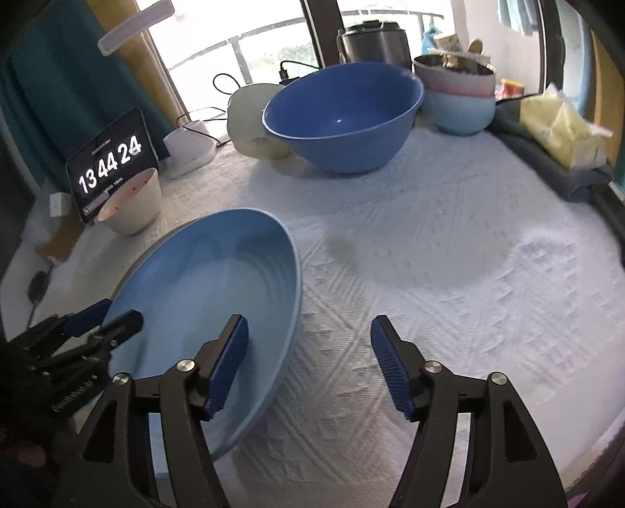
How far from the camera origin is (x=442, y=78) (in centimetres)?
19.2

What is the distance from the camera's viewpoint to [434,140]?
0.851 feet

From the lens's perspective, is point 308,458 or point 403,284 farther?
point 403,284

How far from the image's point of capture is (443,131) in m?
0.272

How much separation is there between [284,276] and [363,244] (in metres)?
0.072

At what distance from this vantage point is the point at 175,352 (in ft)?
0.490

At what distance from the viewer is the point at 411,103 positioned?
0.194 meters

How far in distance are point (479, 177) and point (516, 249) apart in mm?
99

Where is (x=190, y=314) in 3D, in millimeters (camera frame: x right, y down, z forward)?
(-93, 46, 168)

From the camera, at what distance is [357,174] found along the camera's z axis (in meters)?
0.246

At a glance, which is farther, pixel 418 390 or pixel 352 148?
pixel 352 148

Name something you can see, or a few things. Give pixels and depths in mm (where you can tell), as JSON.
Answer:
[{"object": "yellow packet", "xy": [563, 129]}, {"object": "big blue bowl", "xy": [344, 117], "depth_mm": 263}, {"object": "blue plate", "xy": [203, 285], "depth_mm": 179}]

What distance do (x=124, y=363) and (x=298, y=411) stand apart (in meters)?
0.150

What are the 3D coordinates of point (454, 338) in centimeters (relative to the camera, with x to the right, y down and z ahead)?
(8.8, 5.0, 11.9)

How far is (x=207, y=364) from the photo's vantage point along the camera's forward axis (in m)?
0.077

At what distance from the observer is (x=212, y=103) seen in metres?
1.579

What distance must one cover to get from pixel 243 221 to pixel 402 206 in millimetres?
135

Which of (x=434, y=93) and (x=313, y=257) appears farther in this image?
(x=434, y=93)
